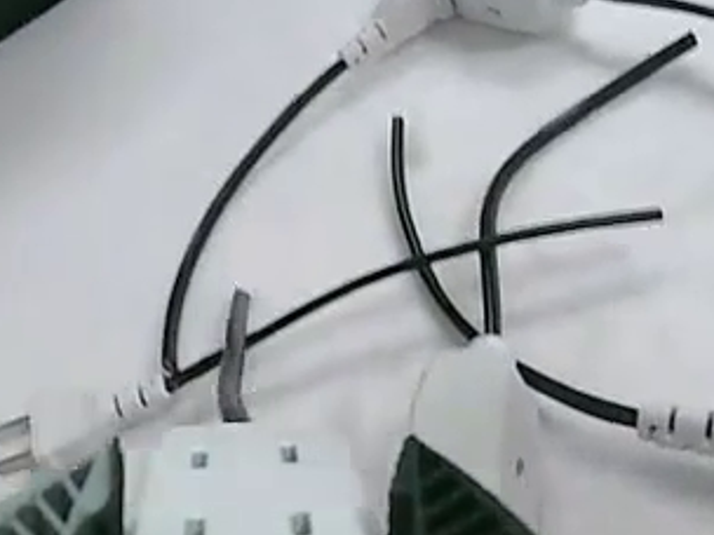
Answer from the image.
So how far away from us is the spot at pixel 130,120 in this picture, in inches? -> Maybe 12.1in.
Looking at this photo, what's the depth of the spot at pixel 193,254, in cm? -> Estimated at 27.6cm.
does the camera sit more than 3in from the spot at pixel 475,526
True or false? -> True.
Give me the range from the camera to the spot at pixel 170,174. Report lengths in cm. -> 29.2cm from the camera.
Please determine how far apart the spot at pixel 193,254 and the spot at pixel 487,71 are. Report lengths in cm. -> Somewhere around 9.0cm.
